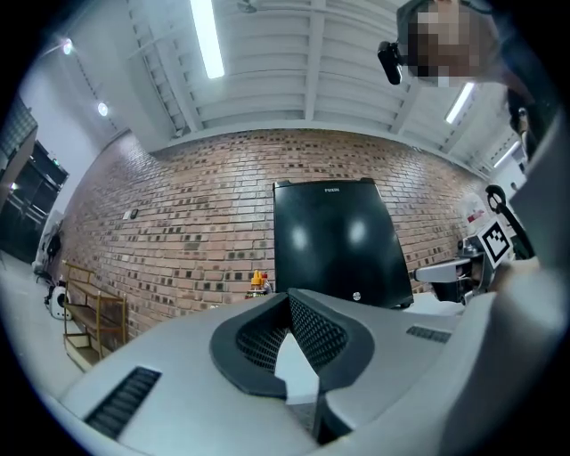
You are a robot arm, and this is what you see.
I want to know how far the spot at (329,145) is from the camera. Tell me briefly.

Depth: 1.23 m.

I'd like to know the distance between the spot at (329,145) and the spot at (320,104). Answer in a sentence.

It comes to 0.84 m.

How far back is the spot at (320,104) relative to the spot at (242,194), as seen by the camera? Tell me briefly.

Roughly 0.49 m farther from the camera.

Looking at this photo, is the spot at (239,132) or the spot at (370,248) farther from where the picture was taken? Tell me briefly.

Looks like the spot at (239,132).

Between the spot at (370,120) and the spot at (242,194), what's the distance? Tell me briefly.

Looks like 2.22 m.

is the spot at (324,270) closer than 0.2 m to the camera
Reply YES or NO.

NO

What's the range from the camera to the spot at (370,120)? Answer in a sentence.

It's 1.55 m away.

